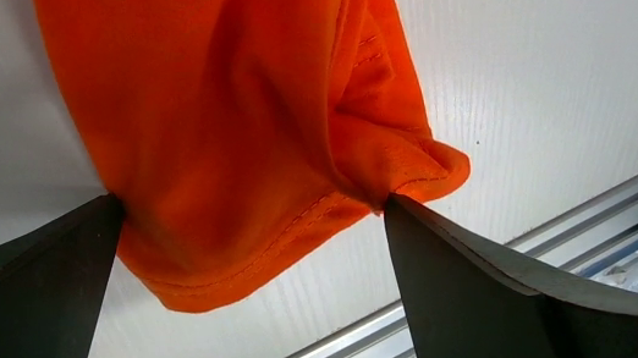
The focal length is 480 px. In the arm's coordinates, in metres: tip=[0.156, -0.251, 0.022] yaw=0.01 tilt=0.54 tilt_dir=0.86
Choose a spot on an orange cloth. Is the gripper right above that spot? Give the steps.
Orange cloth: pixel (224, 37)
Going straight down, the gripper lands at: (250, 203)
Offset right in the image: about -0.010 m
Offset up in the image: about 0.056 m
Image right, in the arm's axes = (cos(yaw), sin(yaw)) = (cos(0.01), sin(0.01)) = (1.000, 0.010)
Image up, in the arm's axes = (-sin(yaw), cos(yaw)) = (-0.010, 1.000)
Move = offset right * image right + offset up * image up = -0.010 * (1.000, 0.010) + 0.056 * (-0.010, 1.000) = (-0.011, 0.056) m
Target = tip + move = (0.156, -0.251) + (-0.011, 0.056) = (0.145, -0.195) m
Length of the move = sqrt((-0.011)^2 + 0.056^2) = 0.057 m
Lined up (within 0.02 m)? 0.057 >= 0.02, so no
